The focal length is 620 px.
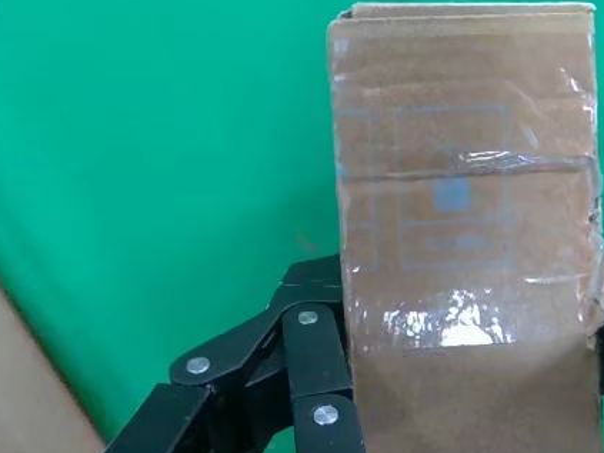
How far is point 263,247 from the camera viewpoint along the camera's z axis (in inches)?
15.92

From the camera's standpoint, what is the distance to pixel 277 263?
40.4 cm

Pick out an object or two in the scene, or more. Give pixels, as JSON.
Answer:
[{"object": "box", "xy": [464, 207]}]

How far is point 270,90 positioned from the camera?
0.399 meters

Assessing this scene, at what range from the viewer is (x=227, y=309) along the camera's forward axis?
1.340ft

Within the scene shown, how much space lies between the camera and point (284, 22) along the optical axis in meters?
0.395

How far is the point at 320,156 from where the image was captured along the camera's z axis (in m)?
0.398

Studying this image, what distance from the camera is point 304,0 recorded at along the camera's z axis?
1.292 feet
